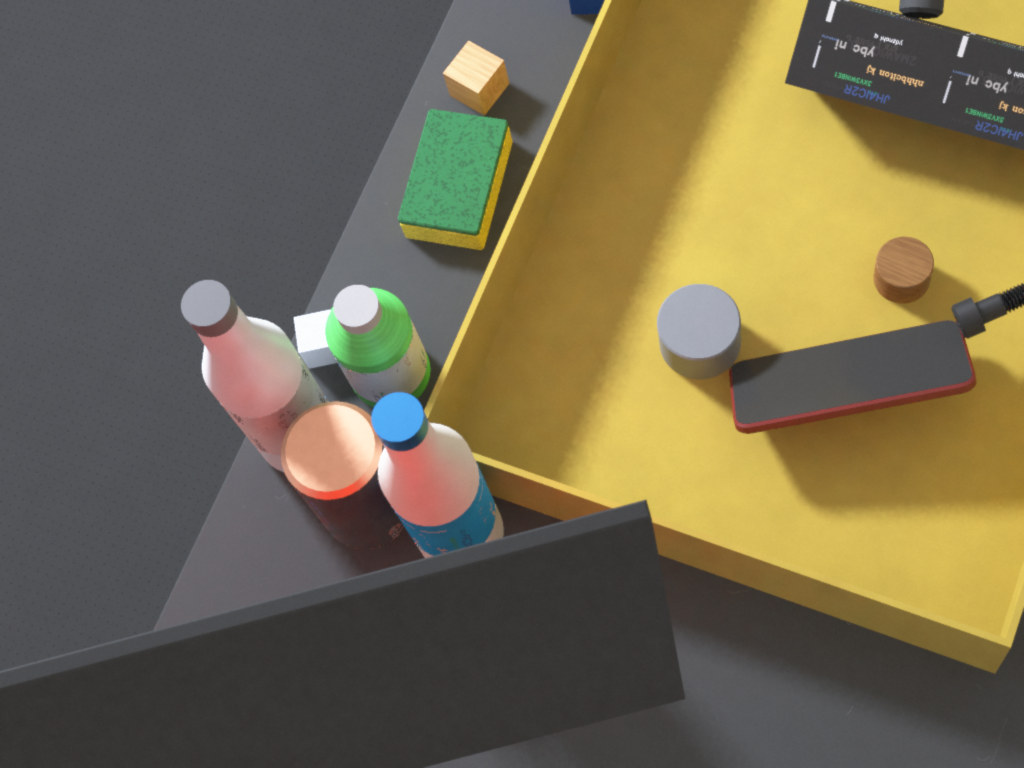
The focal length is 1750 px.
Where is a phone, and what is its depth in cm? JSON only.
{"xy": [850, 377], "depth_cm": 116.8}
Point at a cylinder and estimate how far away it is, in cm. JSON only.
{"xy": [903, 270], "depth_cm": 120.4}
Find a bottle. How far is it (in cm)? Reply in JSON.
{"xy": [432, 479], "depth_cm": 104.7}
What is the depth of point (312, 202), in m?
2.29
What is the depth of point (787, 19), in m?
1.32
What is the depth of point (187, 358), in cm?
222.6
